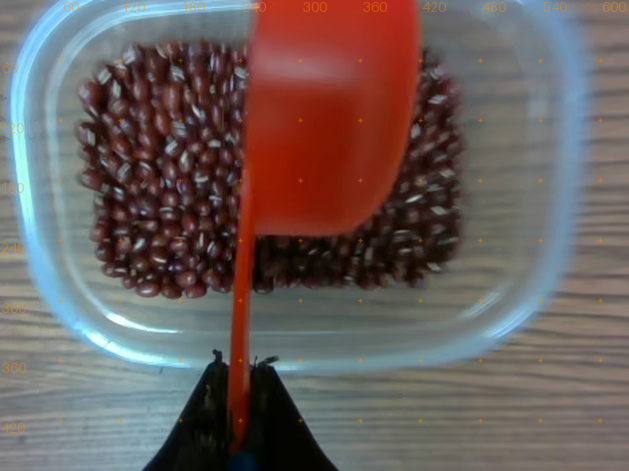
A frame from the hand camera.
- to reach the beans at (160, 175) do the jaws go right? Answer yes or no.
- no
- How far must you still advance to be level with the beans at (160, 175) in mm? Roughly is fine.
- 76 mm
